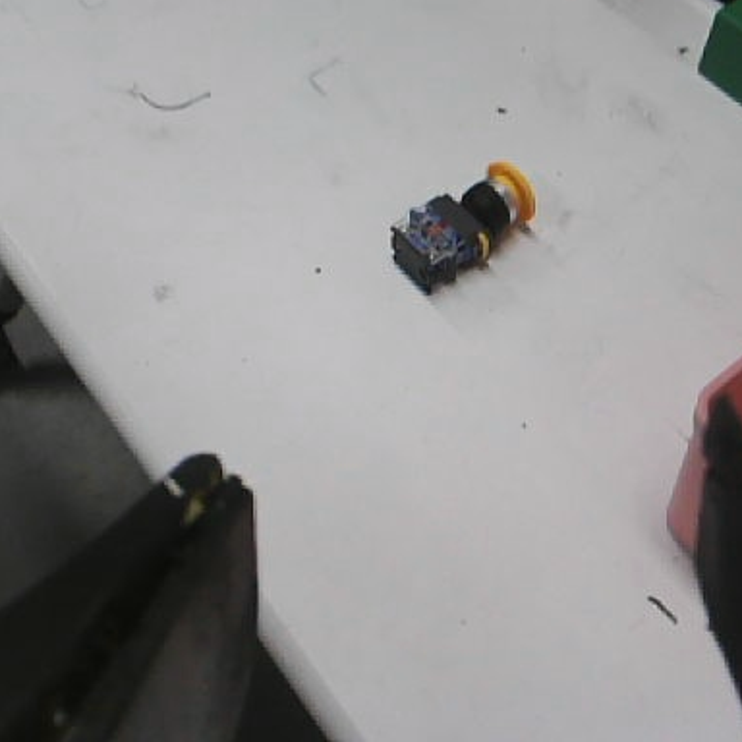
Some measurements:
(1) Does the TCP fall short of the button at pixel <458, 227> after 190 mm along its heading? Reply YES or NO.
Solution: YES
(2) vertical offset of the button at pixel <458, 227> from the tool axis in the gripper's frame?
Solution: down 89 mm
